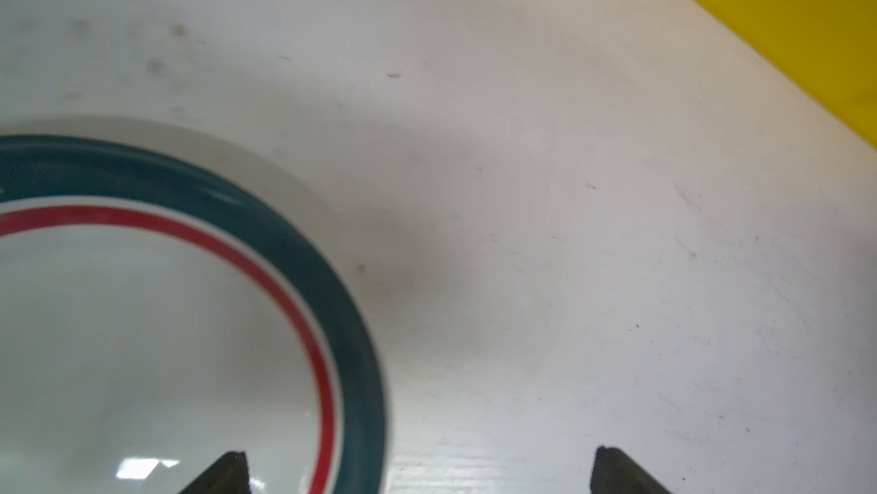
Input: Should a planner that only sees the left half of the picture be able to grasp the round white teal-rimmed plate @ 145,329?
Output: yes
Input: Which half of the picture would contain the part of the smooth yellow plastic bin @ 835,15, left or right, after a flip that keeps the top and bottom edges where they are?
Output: left
